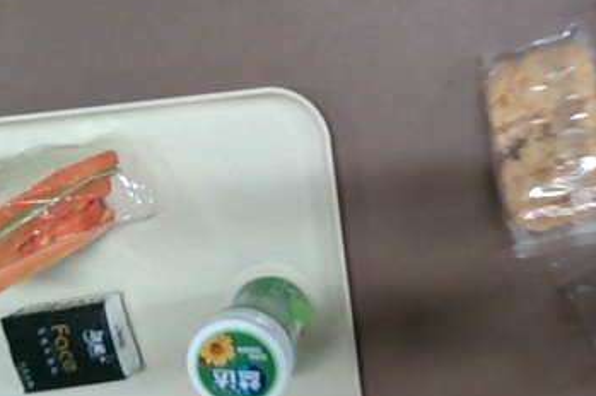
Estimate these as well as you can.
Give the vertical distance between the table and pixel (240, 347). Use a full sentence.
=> Pixel (240, 347) is 8.3 centimetres above the table.
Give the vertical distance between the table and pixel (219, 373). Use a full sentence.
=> Pixel (219, 373) is 8.3 centimetres above the table.
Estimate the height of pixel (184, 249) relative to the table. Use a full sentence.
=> Relative to the table, the height of pixel (184, 249) is 0.0 centimetres.
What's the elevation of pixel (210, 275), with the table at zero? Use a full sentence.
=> Relative to the table, the height of pixel (210, 275) is 0.0 centimetres.
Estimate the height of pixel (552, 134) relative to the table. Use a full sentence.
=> Pixel (552, 134) is 4.5 centimetres above the table.
